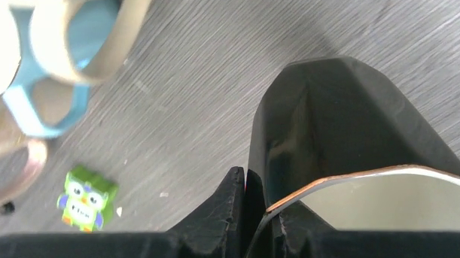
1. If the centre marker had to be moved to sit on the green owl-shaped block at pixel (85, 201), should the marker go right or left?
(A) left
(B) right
A
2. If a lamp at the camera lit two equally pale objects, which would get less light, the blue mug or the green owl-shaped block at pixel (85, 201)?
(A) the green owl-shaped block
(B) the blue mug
A
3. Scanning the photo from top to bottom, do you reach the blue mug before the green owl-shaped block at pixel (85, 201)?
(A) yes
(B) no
A
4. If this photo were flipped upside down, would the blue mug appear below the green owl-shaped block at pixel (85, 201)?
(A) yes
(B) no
A
